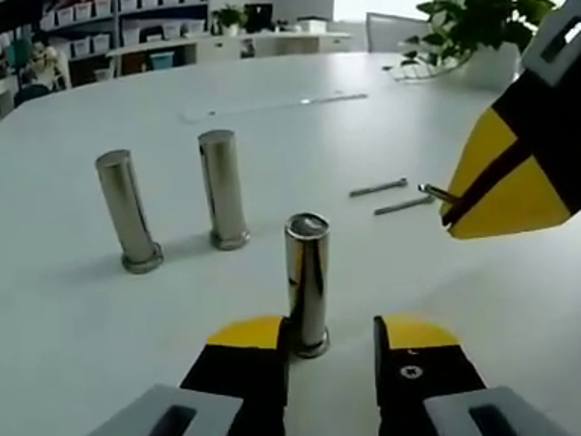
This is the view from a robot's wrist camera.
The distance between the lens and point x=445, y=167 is 272 mm.
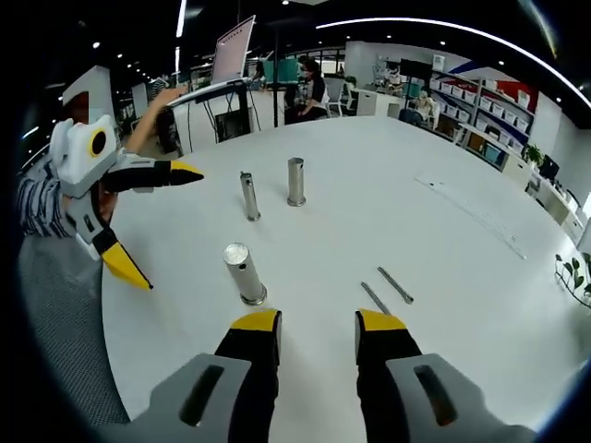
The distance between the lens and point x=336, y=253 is 211 mm.
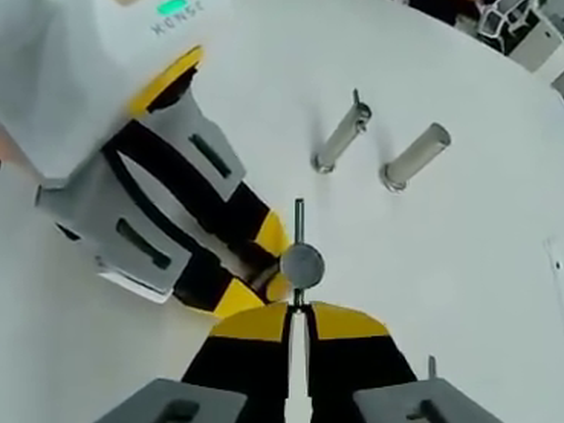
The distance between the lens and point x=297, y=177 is 229 mm.
